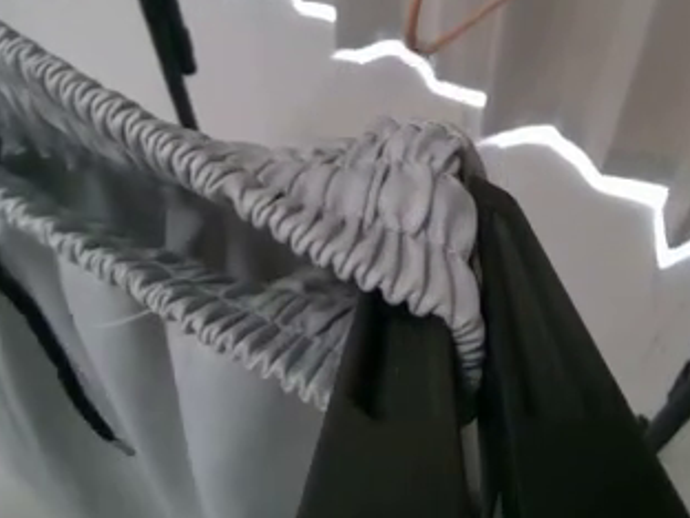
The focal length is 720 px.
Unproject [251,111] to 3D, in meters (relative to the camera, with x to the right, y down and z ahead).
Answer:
(-0.202, -0.320, 1.543)

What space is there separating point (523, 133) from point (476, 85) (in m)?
0.149

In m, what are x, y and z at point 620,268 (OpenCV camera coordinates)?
(0.505, 0.018, 1.279)

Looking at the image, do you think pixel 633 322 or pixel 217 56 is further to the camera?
pixel 217 56

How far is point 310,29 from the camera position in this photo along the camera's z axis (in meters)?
1.684

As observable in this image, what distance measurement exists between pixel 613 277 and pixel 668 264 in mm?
112

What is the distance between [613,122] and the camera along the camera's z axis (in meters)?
1.272

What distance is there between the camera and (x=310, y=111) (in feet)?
5.038

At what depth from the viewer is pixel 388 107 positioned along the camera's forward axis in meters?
1.525

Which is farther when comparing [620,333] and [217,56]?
[217,56]

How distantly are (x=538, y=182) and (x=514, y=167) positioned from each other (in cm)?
5.9

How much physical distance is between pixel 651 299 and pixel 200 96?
1.020m

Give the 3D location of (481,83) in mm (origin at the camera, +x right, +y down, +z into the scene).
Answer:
(290, -374, 1482)

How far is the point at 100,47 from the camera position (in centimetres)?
168.6

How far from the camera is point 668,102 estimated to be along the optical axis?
1.184 m

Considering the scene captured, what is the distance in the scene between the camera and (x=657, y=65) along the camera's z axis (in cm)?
113.9

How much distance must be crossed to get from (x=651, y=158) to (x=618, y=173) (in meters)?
0.078

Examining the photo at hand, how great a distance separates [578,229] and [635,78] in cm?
30.1

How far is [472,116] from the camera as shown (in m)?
1.497

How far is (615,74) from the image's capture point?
1.211 meters
